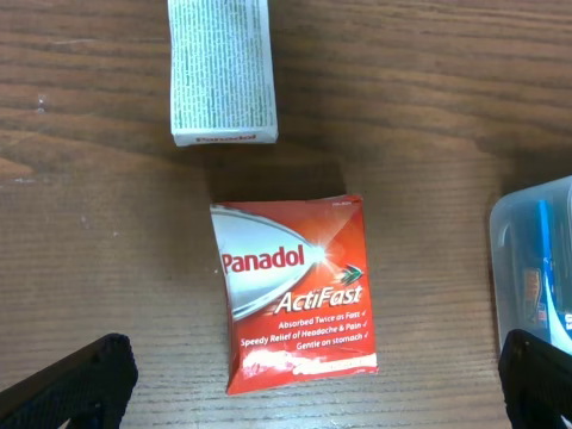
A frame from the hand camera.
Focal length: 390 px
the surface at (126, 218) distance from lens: 19.9 cm
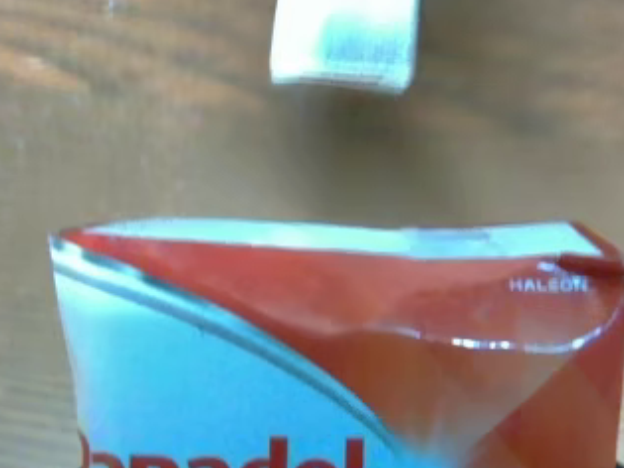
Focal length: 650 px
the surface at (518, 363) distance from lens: 6.7 cm
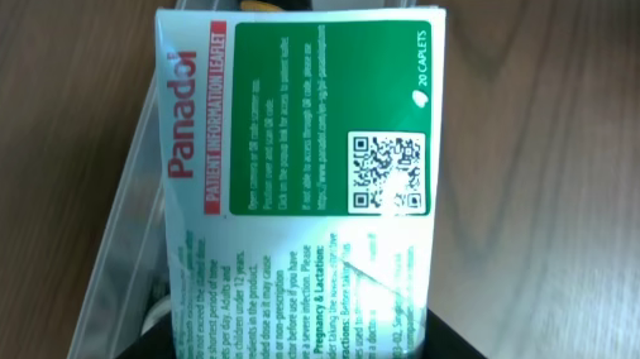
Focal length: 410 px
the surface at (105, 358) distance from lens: 22.1 cm
